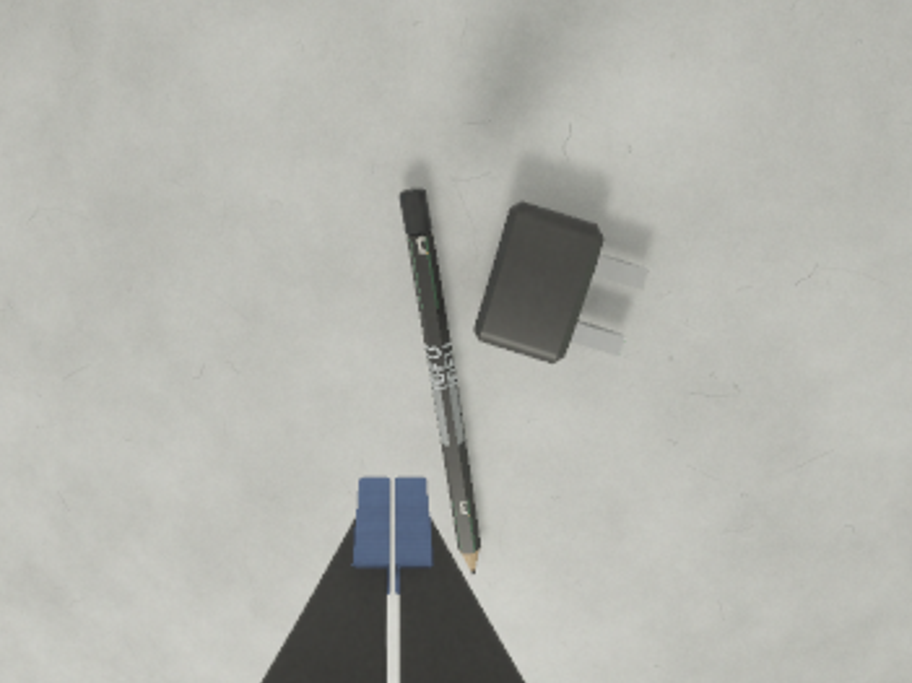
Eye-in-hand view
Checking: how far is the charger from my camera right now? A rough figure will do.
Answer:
21 centimeters.
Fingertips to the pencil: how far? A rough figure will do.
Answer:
6 centimeters.
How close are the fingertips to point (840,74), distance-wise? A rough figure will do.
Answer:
18 centimeters.
